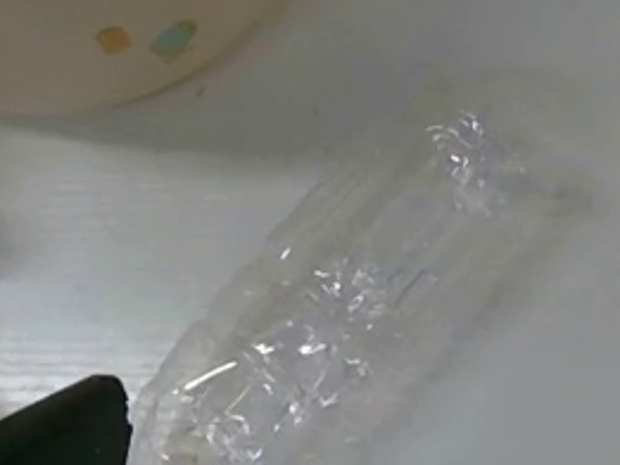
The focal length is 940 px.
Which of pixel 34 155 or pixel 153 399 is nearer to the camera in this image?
pixel 153 399

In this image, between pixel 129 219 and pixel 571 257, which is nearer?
pixel 571 257

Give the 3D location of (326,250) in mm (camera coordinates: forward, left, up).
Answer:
(364, -7, -7)

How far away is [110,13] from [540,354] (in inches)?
7.55

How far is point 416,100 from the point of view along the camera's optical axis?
0.37 meters

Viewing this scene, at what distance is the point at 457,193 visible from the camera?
363 mm

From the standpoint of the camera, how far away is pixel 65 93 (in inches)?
13.75

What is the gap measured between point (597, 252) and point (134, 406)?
186mm

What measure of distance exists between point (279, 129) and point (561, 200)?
0.12 meters

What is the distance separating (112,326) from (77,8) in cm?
12.7

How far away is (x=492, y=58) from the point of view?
37.5cm

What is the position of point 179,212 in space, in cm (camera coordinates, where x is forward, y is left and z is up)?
(37.4, 5.0, 0.7)

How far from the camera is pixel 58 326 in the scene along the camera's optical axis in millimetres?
368

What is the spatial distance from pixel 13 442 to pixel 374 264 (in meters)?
0.25

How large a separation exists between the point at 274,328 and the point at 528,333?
9.7 cm

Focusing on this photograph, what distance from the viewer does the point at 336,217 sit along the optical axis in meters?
0.37

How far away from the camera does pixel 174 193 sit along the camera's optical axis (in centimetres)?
37.6

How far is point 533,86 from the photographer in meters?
0.37

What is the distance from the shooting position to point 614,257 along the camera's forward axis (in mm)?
350

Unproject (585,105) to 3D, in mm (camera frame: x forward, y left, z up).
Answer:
(366, -110, 51)
